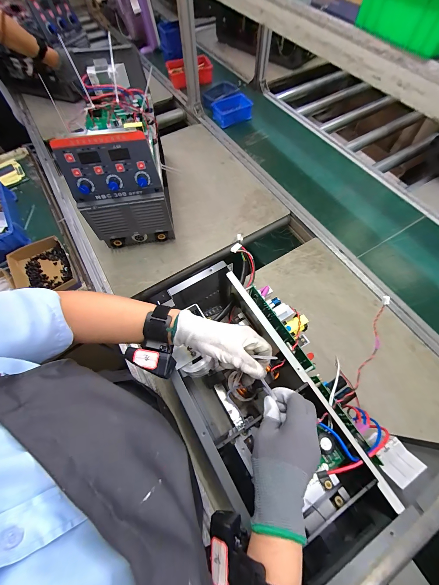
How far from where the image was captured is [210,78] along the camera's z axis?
1.11m

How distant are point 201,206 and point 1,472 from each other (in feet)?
2.40

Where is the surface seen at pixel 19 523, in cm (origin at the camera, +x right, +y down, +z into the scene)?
(-12.4, 14.3, 14.6)

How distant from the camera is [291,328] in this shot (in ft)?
1.35

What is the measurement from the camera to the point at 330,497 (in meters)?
0.33

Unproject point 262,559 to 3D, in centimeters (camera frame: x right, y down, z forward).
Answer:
(4.0, 24.8, 21.9)

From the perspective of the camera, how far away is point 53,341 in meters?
0.29

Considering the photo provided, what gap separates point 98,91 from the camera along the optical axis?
0.61 m

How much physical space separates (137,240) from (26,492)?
621 mm

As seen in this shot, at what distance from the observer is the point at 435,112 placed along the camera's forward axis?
0.39m

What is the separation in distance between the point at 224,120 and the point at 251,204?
42.8cm

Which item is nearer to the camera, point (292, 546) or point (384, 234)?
point (292, 546)

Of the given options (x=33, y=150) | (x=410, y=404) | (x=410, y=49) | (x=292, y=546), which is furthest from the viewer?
(x=33, y=150)

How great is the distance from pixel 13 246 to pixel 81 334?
51.6 centimetres

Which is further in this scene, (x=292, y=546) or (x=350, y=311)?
(x=350, y=311)

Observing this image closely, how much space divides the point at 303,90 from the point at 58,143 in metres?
1.24

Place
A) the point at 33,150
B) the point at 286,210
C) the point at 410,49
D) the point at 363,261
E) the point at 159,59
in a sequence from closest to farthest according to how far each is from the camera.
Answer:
1. the point at 410,49
2. the point at 363,261
3. the point at 286,210
4. the point at 33,150
5. the point at 159,59

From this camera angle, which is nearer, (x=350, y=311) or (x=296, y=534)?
(x=296, y=534)

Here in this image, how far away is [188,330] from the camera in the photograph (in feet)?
1.07

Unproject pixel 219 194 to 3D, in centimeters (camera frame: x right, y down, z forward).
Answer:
(0.2, -32.7, 78.3)

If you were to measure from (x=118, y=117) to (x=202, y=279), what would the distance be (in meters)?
0.51

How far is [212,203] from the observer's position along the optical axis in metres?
0.77

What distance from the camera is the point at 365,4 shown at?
0.41m
